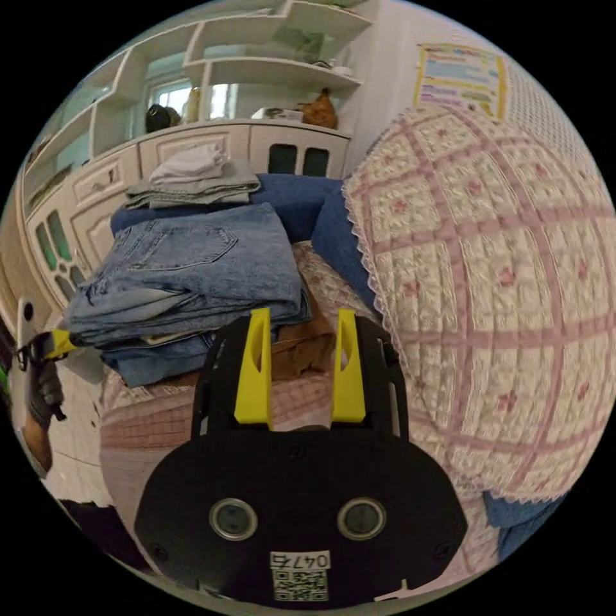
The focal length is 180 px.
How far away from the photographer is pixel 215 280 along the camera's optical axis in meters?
0.330

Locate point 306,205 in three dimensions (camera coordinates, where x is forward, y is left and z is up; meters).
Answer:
(0.656, 0.018, 0.427)

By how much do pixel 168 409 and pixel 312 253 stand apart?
70.9cm

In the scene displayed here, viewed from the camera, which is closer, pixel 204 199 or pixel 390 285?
pixel 390 285

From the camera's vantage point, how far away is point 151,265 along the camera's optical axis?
33.0 centimetres

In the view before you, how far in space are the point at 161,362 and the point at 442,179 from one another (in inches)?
30.13

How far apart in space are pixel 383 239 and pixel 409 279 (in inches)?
5.11

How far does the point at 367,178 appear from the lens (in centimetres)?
47.3

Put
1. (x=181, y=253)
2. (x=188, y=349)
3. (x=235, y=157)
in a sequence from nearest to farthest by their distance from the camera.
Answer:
(x=188, y=349)
(x=181, y=253)
(x=235, y=157)

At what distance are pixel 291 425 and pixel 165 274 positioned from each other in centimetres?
41.4

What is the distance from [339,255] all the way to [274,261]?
26.8 centimetres

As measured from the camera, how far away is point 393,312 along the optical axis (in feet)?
1.310

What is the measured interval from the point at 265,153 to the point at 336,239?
84.1cm

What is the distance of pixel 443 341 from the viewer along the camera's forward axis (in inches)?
11.77

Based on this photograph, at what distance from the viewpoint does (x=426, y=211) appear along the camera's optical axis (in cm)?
33.4

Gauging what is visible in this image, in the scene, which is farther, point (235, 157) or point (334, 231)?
point (235, 157)

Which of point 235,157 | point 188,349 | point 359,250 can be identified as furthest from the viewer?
point 235,157

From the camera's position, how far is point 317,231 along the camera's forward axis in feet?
2.256

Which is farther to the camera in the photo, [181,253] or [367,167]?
[367,167]

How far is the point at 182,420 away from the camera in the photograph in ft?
0.900

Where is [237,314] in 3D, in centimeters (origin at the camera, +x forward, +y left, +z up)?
(33.4, 14.3, -0.4)

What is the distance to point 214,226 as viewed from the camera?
1.519 feet

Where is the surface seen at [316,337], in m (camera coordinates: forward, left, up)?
(0.414, -0.013, -0.059)
